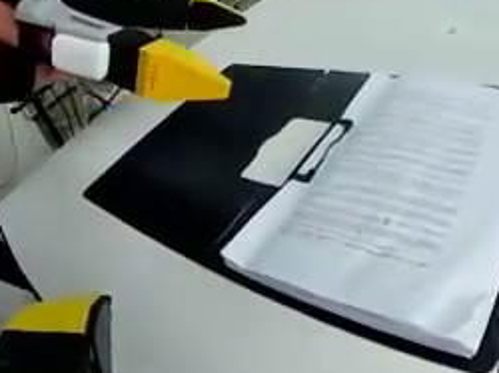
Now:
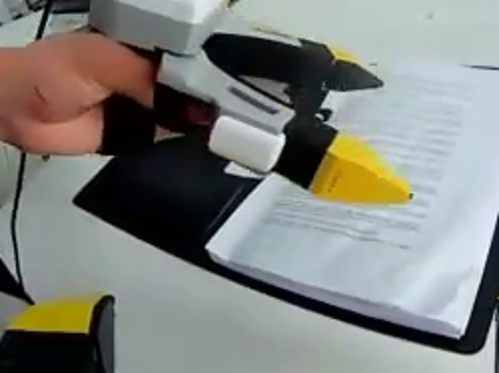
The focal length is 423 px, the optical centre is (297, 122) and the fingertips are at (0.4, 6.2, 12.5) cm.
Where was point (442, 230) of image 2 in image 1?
[460, 251]
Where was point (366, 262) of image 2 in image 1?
[383, 278]
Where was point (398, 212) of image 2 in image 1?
[416, 230]
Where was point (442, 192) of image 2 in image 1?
[460, 212]
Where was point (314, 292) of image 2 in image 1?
[329, 304]
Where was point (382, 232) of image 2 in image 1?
[400, 249]
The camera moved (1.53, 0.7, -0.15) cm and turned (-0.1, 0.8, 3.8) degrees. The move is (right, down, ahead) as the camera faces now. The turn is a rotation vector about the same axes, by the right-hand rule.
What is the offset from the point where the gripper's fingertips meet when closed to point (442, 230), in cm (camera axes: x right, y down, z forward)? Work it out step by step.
Same point in image 1: (460, 251)
Lens distortion: too large to triangulate
Depth ≈ 28.3 cm
Right of the camera ≈ 10.4 cm
Down from the camera ≈ 7.7 cm
Offset = (right, down, depth) − fingertips = (10.4, 7.7, 28.3) − (0.4, 6.2, 12.5) = (10.0, 1.5, 15.8) cm
If I closed now, would that point be between the fingertips? no
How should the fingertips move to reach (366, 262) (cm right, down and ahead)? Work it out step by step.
Same point in image 1: (383, 278)
Lens distortion: too large to triangulate
Depth ≈ 28.3 cm
Right of the camera ≈ 4.8 cm
Down from the camera ≈ 9.8 cm
Offset = (right, down, depth) − fingertips = (4.8, 9.8, 28.3) − (0.4, 6.2, 12.5) = (4.4, 3.6, 15.8) cm
If I closed now, would that point be between the fingertips? no
